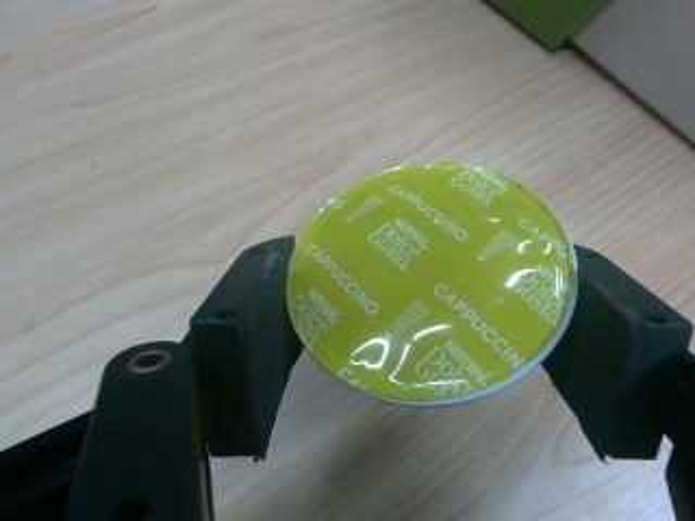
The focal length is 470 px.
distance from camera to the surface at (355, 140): 201 mm
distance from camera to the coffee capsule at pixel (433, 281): 87 mm
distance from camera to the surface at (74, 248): 178 mm
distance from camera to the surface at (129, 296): 168 mm
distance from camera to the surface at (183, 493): 49 mm
